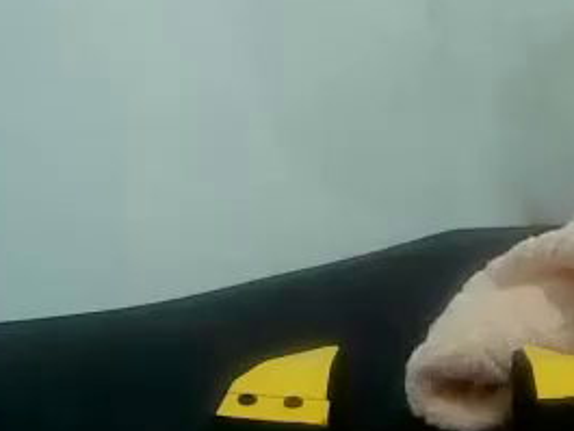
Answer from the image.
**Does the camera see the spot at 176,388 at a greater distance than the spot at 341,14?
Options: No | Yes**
No

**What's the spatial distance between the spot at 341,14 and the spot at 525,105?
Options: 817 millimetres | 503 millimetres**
503 millimetres

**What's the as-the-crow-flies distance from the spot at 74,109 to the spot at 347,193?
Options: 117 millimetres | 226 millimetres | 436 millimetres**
436 millimetres

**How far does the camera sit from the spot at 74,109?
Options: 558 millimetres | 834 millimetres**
558 millimetres

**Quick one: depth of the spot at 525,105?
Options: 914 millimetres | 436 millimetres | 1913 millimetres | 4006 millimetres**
914 millimetres

